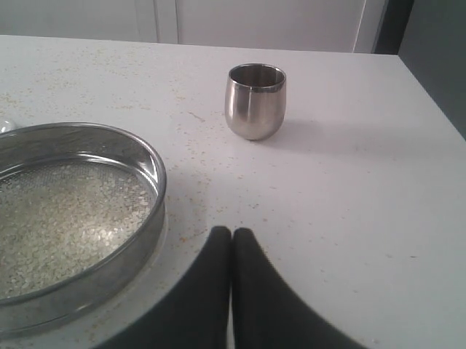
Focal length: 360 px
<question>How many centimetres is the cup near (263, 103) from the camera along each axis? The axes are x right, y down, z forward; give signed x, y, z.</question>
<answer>(3.5, -6.3, 40.7)</answer>
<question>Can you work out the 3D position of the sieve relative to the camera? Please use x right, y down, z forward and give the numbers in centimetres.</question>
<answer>(-15.0, 2.7, 36.4)</answer>
